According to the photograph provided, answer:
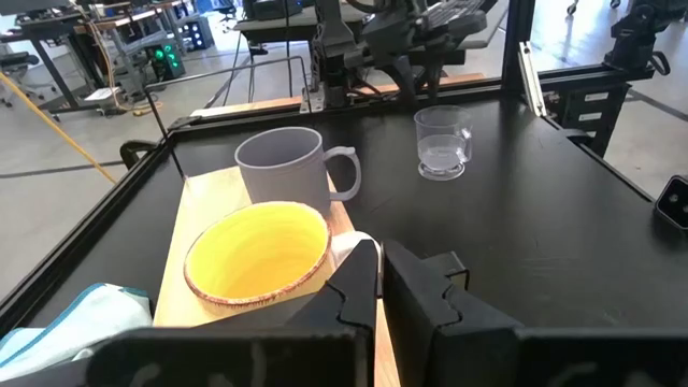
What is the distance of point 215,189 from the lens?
1.549 ft

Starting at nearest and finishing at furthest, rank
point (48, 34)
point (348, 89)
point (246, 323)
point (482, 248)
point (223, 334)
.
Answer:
1. point (223, 334)
2. point (246, 323)
3. point (482, 248)
4. point (348, 89)
5. point (48, 34)

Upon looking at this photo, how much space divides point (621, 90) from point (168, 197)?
91.1 centimetres

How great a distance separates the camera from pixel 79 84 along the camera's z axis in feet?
12.715

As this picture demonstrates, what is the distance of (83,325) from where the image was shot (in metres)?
0.319

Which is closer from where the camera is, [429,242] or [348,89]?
[429,242]

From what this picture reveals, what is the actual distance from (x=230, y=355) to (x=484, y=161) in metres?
0.540

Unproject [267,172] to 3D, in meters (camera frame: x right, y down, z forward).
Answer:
(-0.071, -0.022, 0.310)

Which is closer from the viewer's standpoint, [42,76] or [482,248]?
[482,248]

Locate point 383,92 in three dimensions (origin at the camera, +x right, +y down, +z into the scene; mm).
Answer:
(81, -232, 777)

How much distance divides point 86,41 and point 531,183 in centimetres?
482.0

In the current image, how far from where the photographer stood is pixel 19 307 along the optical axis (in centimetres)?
39.2

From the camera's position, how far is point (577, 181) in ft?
1.495

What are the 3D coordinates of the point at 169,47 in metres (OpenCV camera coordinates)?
(-2.288, -1.922, 4.447)

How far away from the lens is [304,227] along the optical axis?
0.232 meters

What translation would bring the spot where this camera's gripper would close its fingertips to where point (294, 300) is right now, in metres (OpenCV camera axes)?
(-0.030, 0.020, 0.020)

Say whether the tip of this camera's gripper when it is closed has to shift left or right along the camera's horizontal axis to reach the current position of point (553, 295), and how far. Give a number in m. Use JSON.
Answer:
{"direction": "right", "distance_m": 0.182}

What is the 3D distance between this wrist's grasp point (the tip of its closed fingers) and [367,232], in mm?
320

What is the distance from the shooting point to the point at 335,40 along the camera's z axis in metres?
0.648

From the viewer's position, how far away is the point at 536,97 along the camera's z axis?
644 mm

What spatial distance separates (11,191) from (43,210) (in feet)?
1.956

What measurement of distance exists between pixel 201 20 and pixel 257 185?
18.579 ft

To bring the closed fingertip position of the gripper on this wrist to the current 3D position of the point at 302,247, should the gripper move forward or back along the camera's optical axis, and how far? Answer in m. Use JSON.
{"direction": "forward", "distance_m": 0.129}

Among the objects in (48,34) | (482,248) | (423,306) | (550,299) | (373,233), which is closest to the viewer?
(423,306)

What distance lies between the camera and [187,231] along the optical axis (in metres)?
0.401

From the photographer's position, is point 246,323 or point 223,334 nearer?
point 223,334

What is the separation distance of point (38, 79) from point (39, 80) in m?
0.013
